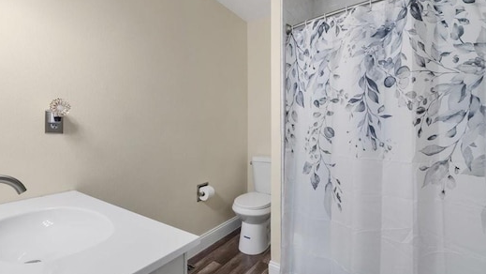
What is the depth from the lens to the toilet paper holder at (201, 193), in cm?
201.0
